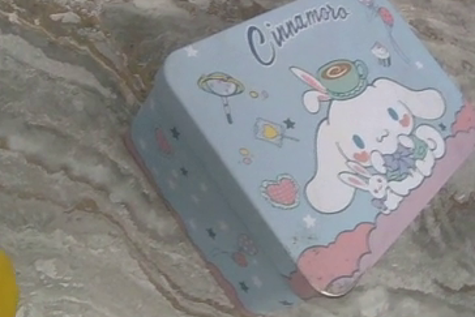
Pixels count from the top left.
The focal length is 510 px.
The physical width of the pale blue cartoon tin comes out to 127 mm.
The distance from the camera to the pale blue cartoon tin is 243 mm.
